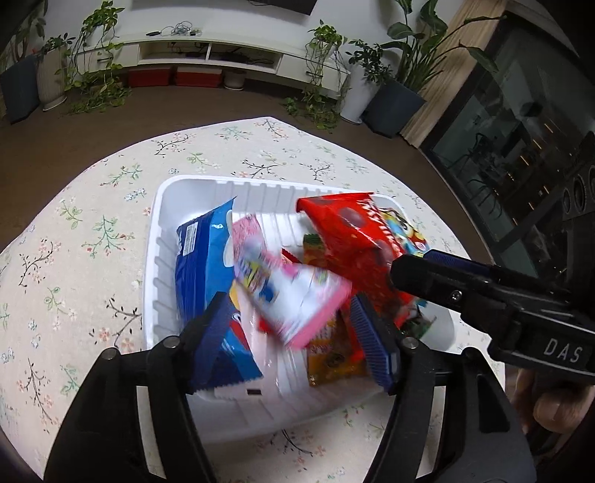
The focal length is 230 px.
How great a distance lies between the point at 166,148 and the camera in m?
0.255

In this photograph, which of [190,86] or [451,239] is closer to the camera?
[451,239]

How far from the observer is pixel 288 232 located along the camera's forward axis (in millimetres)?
240

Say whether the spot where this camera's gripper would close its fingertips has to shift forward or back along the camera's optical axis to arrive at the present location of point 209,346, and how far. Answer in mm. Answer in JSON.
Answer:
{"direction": "back", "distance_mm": 49}

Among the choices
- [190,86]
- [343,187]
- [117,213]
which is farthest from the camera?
[190,86]

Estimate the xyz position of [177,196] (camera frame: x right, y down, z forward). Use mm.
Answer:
(-106, -39, 195)

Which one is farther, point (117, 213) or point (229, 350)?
point (117, 213)

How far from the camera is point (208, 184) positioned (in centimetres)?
20.7

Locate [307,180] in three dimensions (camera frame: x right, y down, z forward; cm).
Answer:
(2.2, -7.8, 30.5)

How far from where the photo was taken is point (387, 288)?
0.469 feet

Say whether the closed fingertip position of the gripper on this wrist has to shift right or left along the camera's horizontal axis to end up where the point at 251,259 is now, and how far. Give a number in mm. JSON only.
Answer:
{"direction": "left", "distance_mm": 27}

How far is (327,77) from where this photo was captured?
63.10 inches

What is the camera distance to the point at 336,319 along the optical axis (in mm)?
171

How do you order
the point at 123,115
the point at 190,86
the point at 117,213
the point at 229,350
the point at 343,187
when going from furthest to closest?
1. the point at 190,86
2. the point at 123,115
3. the point at 343,187
4. the point at 117,213
5. the point at 229,350

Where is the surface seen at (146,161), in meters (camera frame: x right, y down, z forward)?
(-0.177, -0.094, 0.231)

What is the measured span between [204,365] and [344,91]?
2.227 metres

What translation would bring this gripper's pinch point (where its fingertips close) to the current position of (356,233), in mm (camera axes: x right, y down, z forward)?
(43, -38, 16)

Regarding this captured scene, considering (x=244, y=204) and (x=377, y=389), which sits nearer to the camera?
(x=377, y=389)

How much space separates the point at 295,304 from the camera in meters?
0.139

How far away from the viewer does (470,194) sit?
2.126 metres

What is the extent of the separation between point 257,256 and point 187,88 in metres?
1.920

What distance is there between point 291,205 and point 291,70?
6.044 ft

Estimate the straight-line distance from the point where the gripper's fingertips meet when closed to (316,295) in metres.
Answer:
0.019

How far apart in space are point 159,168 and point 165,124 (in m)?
1.187

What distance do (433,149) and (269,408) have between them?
10.357ft

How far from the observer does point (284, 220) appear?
0.248 metres

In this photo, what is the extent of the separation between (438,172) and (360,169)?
2561mm
